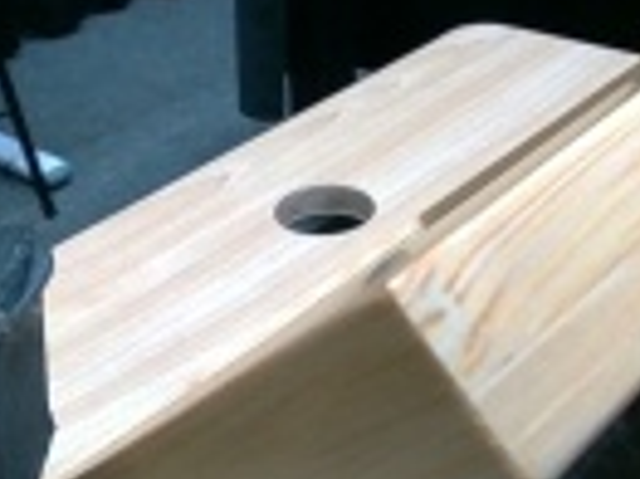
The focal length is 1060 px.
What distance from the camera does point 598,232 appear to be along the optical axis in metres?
0.077

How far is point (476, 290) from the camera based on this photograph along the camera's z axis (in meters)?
0.069

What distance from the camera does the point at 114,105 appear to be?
225.8 centimetres

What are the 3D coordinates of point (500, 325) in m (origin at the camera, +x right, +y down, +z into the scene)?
(0.011, 0.006, 0.069)

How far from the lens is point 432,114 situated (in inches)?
24.39

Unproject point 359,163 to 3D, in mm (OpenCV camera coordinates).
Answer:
(19, -39, 576)

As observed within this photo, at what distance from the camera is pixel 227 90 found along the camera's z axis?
7.523 feet

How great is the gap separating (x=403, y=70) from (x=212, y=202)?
18.4 cm

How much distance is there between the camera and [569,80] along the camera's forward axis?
2.133ft

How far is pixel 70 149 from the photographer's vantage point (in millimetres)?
2090

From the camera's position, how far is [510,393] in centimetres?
6.8

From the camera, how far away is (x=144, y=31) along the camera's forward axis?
2610 millimetres

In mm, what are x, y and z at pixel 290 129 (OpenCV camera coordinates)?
(-18, -62, 615)
